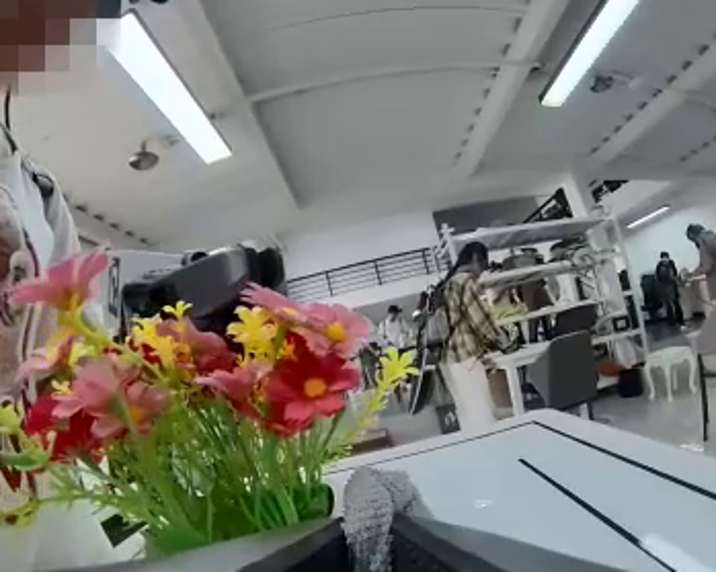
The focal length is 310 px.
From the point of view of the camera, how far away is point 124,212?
2.81 m

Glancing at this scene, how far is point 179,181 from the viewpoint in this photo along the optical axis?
2746 mm

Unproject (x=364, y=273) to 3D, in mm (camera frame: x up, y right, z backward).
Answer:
(214, 104, -5344)

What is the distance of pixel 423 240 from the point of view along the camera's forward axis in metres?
5.40

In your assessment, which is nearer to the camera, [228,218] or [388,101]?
[388,101]

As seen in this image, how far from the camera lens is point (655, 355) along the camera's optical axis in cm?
209.6

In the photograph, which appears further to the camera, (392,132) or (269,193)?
(269,193)

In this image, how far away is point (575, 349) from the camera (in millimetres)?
1466

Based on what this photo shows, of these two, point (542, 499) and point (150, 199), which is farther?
point (150, 199)

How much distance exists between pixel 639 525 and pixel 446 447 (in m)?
0.28

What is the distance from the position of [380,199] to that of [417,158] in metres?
0.78

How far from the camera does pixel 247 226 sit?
373.4 centimetres

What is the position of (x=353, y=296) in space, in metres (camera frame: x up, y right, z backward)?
(-0.168, -0.070, -5.299)

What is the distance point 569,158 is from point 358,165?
2.78 m

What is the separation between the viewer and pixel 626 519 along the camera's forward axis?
0.408 feet

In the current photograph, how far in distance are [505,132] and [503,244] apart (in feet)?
3.99

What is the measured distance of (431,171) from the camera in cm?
372.7
